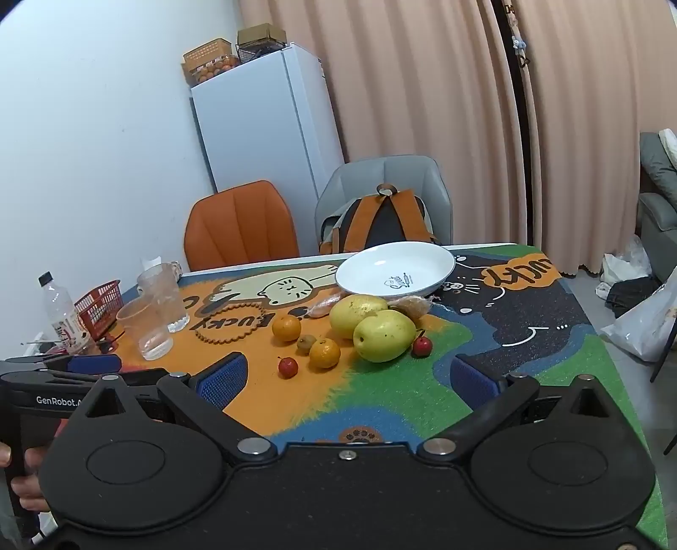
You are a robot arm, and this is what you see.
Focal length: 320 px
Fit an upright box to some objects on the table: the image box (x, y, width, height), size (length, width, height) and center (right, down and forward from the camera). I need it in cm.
- red cherry: [412, 336, 21, 22]; [2.5, 1.3, 2.1]; [10.4, 9.2, 37.5] cm

